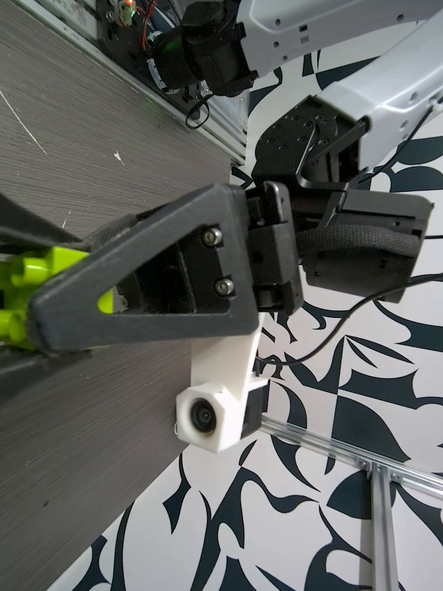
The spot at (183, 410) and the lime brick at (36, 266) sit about 0.112 m from each other.
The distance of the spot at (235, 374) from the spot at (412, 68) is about 0.251 m.
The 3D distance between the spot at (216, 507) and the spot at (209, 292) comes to 0.594 m.
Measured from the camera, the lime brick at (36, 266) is 0.069 m away.
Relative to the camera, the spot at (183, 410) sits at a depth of 0.145 m.
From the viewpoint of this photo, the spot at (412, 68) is 0.191 m away.
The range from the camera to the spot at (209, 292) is 0.108 m.
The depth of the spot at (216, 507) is 0.499 m.
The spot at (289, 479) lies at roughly 0.577 m from the camera.
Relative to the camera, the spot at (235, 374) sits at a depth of 0.138 m.
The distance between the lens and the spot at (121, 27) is 0.328 m.
